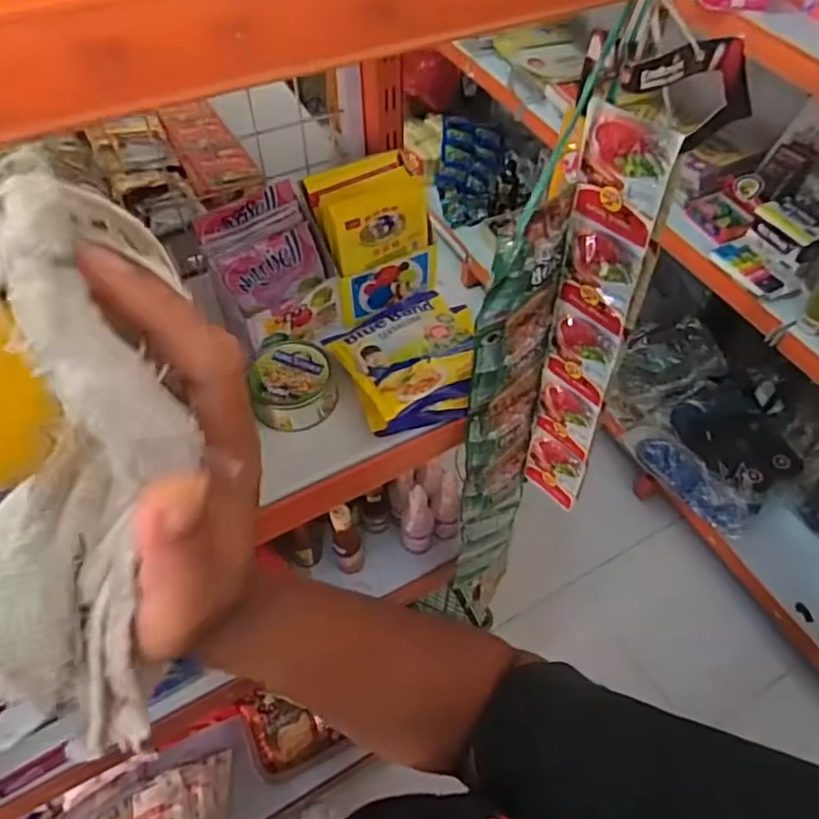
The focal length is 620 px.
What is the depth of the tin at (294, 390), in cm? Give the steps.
Endpoints: (294, 338), (294, 432)
Physical size: about 8.7 cm
Apparent size = 432 - 338 = 94 px
Distance from the camera = focal length * physical size / apparent size = 620 * 8.7 / 94 = 57.4 cm
